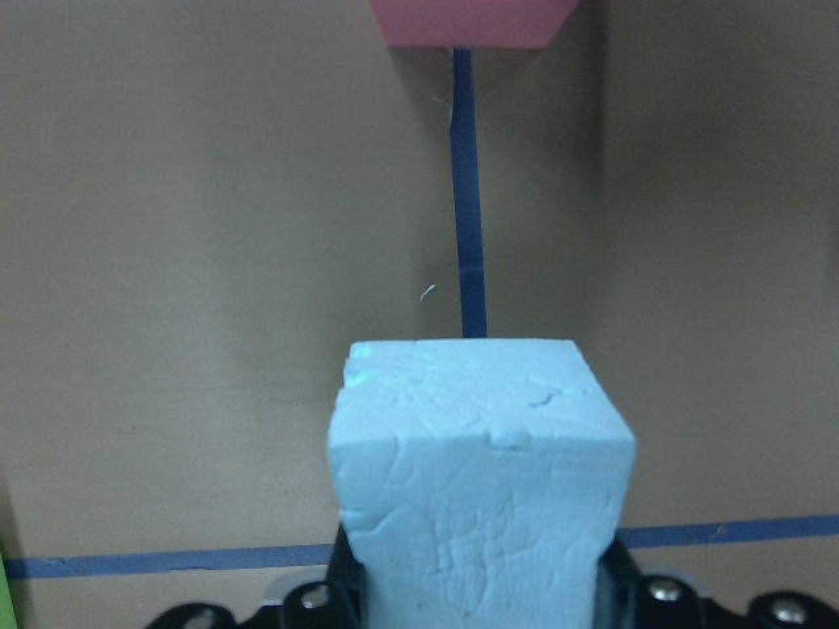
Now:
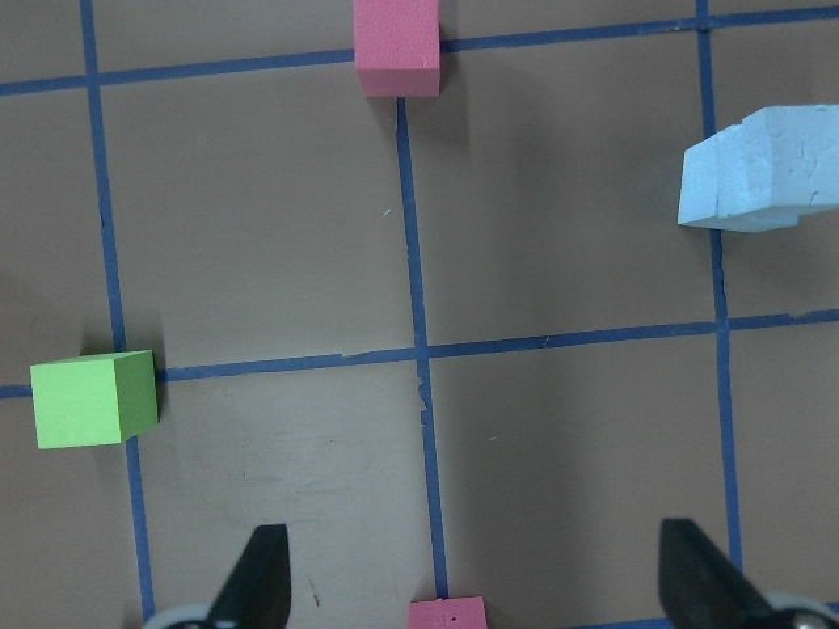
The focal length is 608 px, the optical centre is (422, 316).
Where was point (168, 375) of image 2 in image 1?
[29, 563]
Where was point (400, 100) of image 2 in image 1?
[461, 56]
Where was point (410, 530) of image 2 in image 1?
out of view
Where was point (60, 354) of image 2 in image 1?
out of view
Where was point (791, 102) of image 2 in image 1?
out of view
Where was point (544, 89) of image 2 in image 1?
[770, 40]
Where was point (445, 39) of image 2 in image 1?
out of view
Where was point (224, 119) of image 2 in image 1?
[94, 89]
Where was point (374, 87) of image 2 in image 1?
[409, 26]
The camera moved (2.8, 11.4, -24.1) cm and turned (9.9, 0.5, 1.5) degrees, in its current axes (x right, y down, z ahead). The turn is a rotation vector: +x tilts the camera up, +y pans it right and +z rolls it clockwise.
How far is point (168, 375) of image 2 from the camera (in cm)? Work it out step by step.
Same point in image 1: (29, 563)
Lens distortion: small
With the camera's turn undone = (29, 563) rotated by (-9.9, -0.5, -1.5) degrees = (-8, 710)
Parallax in y = 710 - 375 = 335 px
Pixels from centre = 710 - 316 = 394 px
Depth = (focal length · move down - pixels from centre · move ahead) / parallax = (608 · 11.4 - 394 · (-24.1)) / 335 = (6931.2 - (-9495.4)) / 335 = 16426.6 / 335 = 49.0 cm
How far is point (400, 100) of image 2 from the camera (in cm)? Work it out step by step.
Same point in image 1: (461, 56)
Lens distortion: small
With the camera's turn undone = (461, 56) rotated by (-9.9, -0.5, -1.5) degrees = (449, 172)
Parallax in y = 172 - 100 = 72 px
Pixels from centre = 172 - 316 = -144 px
Depth = (focal length · move down - pixels from centre · move ahead) / parallax = (608 · 11.4 - (-144) · (-24.1)) / 72 = (6931.2 - 3470.4) / 72 = 3460.8 / 72 = 48.1 cm
